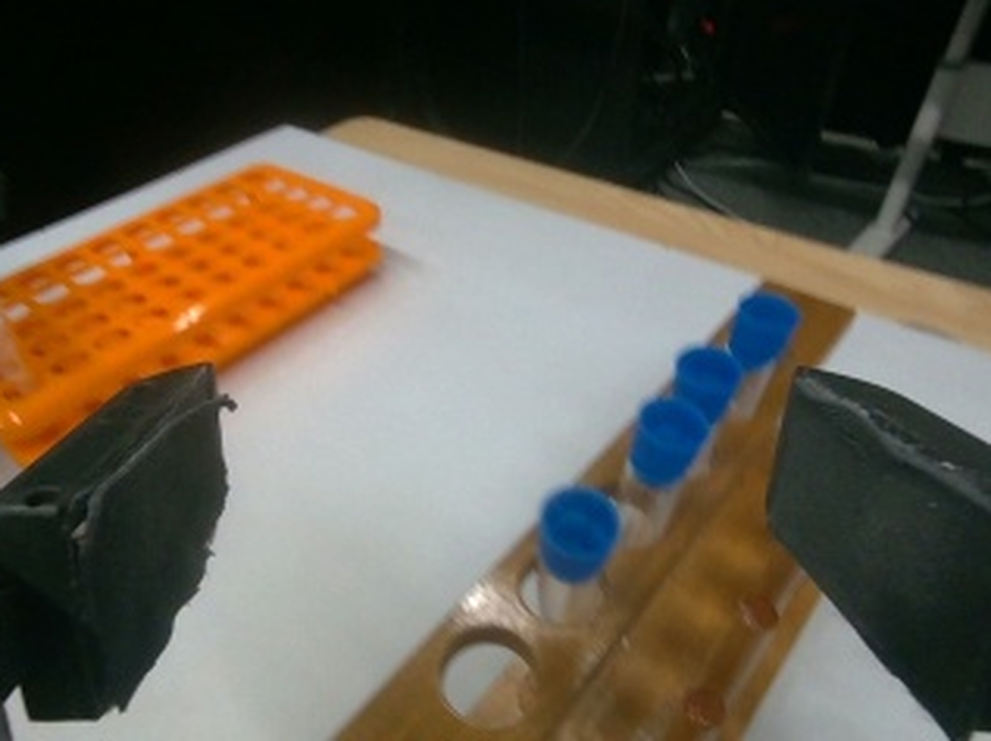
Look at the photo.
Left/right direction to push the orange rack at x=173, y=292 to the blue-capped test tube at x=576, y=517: right.
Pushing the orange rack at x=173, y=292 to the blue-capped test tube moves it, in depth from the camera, closer
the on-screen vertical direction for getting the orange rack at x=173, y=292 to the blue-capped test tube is down
